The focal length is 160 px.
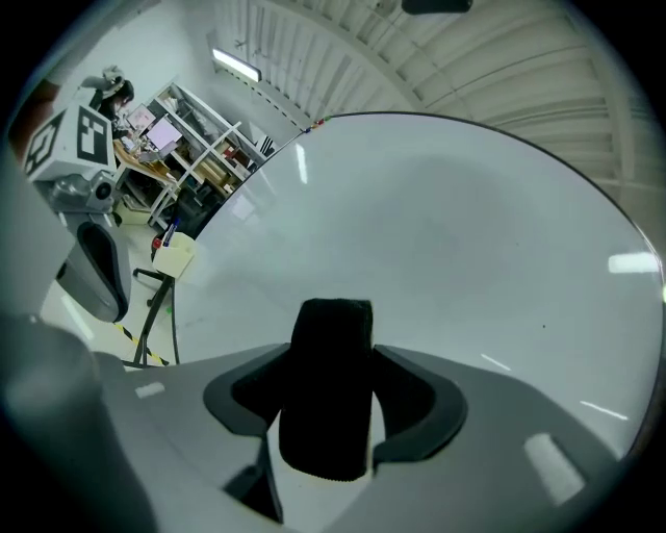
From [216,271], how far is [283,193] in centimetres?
22.7

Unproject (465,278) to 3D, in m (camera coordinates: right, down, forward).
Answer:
(0.135, 0.013, 0.135)

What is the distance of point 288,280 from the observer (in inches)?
8.26

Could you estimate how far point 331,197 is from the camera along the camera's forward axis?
255 millimetres

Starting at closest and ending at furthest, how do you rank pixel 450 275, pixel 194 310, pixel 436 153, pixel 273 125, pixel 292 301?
pixel 450 275 < pixel 292 301 < pixel 436 153 < pixel 194 310 < pixel 273 125

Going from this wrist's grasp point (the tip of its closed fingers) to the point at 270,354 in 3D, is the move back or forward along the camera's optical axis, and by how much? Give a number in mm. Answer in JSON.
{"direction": "back", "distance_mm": 22}

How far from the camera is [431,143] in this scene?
238 millimetres

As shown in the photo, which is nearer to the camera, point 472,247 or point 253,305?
point 472,247

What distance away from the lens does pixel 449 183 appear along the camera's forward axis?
187 millimetres

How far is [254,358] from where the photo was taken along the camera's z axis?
73mm

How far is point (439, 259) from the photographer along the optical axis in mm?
153

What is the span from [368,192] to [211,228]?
1.596 ft

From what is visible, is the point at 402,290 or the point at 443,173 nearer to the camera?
the point at 402,290

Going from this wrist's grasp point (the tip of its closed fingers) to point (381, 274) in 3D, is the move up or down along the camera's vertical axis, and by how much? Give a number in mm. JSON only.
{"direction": "up", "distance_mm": 44}

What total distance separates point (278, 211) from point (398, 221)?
22.7 centimetres

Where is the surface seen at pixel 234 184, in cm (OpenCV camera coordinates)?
(-148.5, -120.7, 193.6)

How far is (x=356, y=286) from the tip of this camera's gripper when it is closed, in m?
0.079

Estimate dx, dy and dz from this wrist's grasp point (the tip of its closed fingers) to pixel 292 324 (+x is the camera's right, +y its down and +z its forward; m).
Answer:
(-0.044, 0.017, 0.073)

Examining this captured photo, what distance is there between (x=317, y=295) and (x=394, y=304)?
0.088m

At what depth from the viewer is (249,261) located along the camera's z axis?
26.1cm

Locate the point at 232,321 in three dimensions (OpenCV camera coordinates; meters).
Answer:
(-0.163, 0.087, 0.216)

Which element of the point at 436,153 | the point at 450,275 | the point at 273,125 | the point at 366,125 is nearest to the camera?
the point at 450,275

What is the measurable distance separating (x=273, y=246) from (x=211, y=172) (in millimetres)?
2506

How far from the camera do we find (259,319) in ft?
0.653

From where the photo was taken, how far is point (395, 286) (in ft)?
0.519

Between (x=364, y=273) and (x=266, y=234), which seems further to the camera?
(x=266, y=234)

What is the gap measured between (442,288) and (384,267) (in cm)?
6.6
